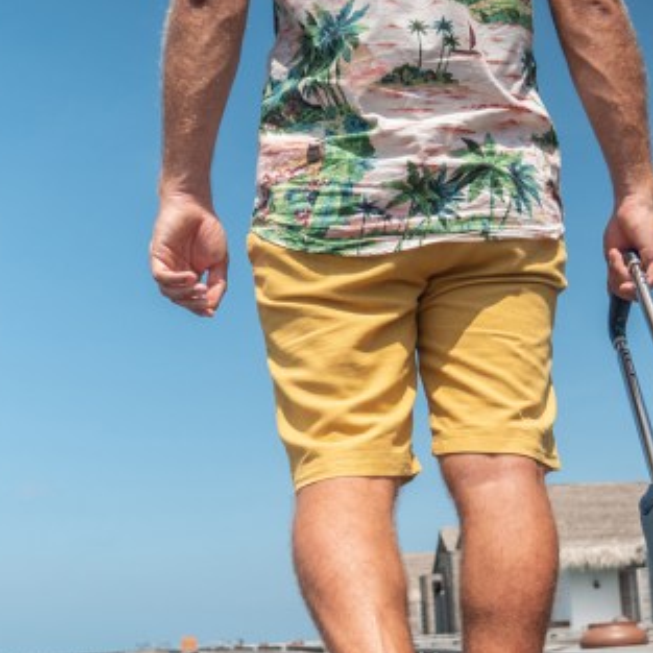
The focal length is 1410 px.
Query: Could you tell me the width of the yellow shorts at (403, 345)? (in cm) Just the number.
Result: 39.2
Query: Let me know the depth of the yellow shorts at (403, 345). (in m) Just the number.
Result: 1.991
